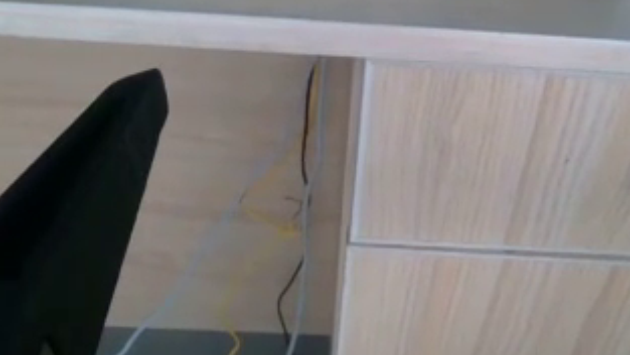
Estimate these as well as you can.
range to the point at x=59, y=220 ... 3.6 inches.
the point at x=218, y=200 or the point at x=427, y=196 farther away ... The point at x=218, y=200.
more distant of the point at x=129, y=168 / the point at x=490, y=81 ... The point at x=490, y=81.
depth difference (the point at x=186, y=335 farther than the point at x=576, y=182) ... 33.4 inches.
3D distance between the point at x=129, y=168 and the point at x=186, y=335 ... 44.8 inches.
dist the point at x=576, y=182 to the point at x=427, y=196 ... 3.3 inches.
